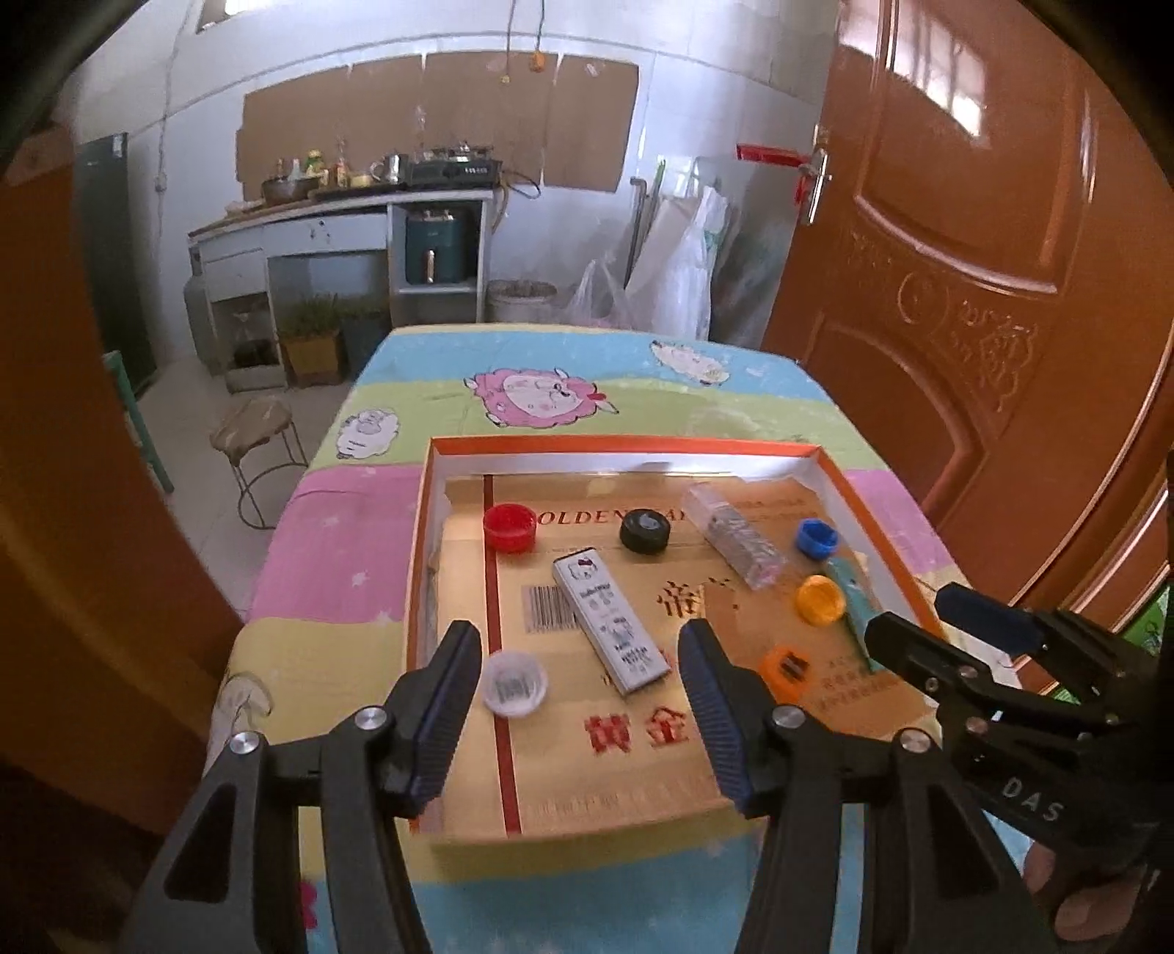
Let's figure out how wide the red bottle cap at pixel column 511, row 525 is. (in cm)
2.9 cm
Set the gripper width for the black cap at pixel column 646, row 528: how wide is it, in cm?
2.8 cm
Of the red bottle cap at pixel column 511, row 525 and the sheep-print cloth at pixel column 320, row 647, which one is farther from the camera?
the red bottle cap
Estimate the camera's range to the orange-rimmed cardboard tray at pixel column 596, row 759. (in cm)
17.7 cm
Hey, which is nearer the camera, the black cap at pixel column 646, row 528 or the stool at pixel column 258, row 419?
the black cap
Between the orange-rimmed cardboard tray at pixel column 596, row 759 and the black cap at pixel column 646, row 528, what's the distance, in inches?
5.2 in
